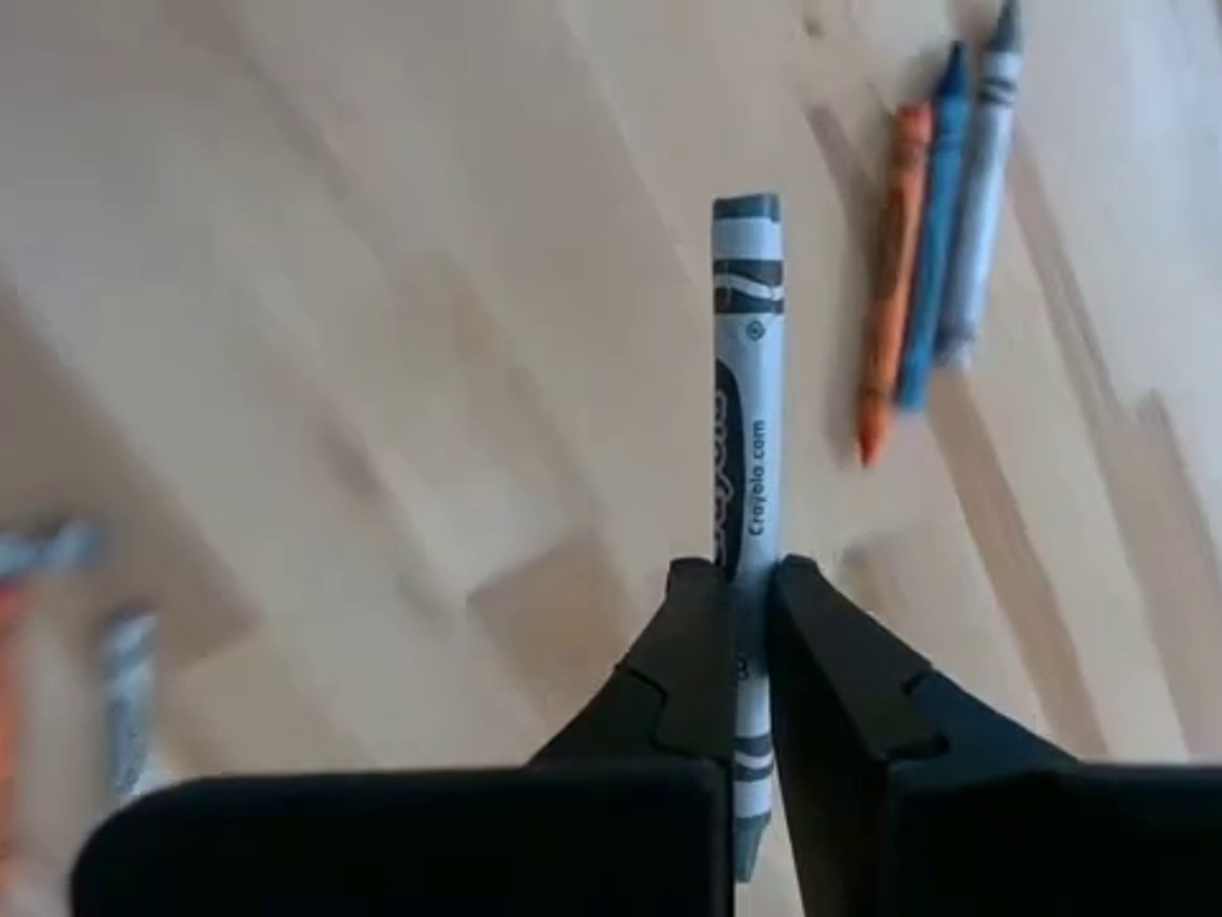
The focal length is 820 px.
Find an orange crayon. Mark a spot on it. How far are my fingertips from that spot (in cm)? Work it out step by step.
Where the fingertips would meet: pixel (765, 599), depth ≈ 10.9 cm
Orange crayon: pixel (915, 115), depth ≈ 19.6 cm
Ahead = object depth − fingertip depth = 19.6 − 10.9 = 8.7 cm
Right of the fingertips ≈ 4.4 cm
Down from the fingertips ≈ -10.1 cm
Straight-line distance = √(ahead² + right² + down²) = √(8.7² + 4.4² + (-10.1)²) = 14.0 cm
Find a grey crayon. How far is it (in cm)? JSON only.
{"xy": [128, 635], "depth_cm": 19.4}
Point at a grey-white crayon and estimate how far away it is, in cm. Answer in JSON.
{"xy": [747, 245], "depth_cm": 9.1}
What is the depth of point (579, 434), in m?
0.21
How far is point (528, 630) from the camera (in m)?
0.22
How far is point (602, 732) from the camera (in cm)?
6.2
